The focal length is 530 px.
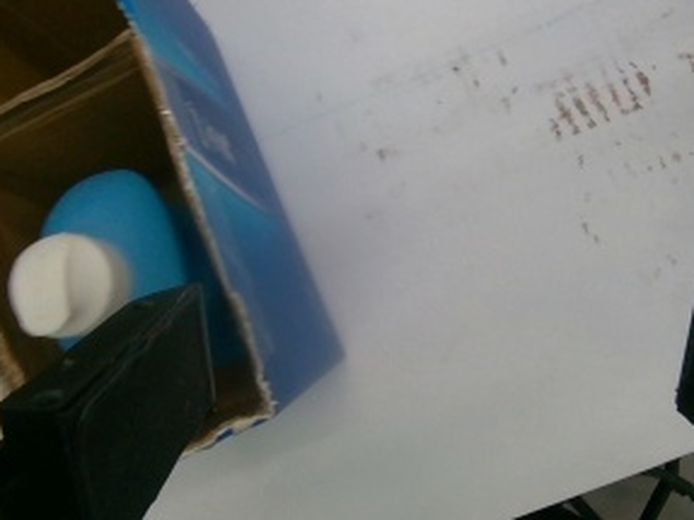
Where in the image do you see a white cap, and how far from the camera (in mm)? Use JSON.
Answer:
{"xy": [66, 281], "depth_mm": 162}

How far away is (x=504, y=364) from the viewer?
0.341m

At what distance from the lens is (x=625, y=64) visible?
13.31 inches

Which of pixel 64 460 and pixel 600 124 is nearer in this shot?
pixel 64 460

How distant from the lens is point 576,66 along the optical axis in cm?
34.2

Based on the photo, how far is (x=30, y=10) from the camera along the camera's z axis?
0.985 ft

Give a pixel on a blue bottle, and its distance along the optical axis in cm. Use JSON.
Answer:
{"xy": [122, 238], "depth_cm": 19.6}

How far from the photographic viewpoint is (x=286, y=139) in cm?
36.5

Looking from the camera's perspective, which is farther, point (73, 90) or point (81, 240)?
point (73, 90)

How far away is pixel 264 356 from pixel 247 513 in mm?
217

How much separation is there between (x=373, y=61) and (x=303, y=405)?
238 mm

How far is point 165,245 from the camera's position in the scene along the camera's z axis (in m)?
0.206

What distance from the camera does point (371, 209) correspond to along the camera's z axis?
13.99 inches

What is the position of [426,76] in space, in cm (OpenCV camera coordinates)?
(5.5, -12.4, 35.4)

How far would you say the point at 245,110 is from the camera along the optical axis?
0.370 m

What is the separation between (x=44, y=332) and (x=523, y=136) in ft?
0.969

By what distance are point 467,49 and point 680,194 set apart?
17.2cm

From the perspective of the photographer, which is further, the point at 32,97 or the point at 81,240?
the point at 32,97

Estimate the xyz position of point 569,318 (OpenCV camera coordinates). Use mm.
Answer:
(148, 39, 337)
